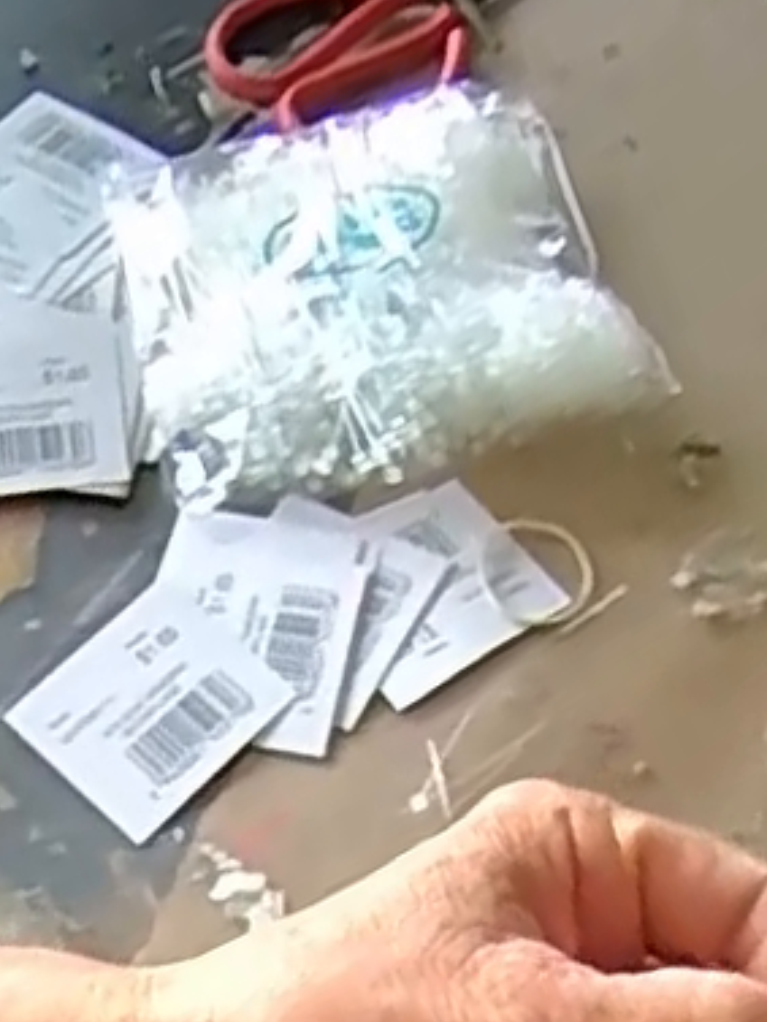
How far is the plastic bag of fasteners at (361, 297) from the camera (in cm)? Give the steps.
Edge pixels: (135, 355), (590, 231)
Real size ≈ 13.5 cm
Size in the image = √((590 - 135)² + (355 - 231)²) = 472 px
Focal length ≈ 1570 px
Distance = focal length × real size / size in the image = 1570 × 13.5 / 472 = 44.9 cm
